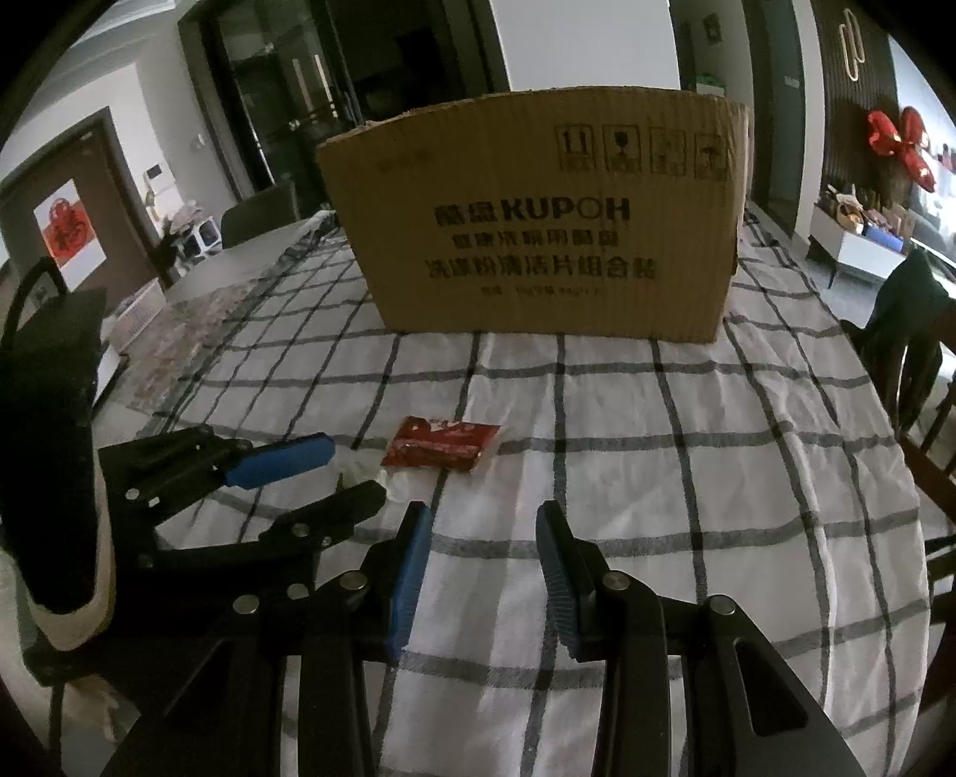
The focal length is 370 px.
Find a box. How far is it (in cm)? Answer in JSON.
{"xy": [589, 208], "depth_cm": 15.6}
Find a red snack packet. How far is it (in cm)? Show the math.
Pixel: (456, 446)
Endpoints: (439, 467), (442, 420)
Size in pixels = sqrt((442 - 439)**2 + (467 - 420)**2) = 47 px
Real size ~ 2.3 cm
Depth = focal length * real size / size in pixels = 370 * 2.3 / 47 = 18.1 cm
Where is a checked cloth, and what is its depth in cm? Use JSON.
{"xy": [741, 468], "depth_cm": 14.4}
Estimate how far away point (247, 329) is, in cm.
35.2
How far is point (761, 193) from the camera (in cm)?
201.4
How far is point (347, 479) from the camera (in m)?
0.184
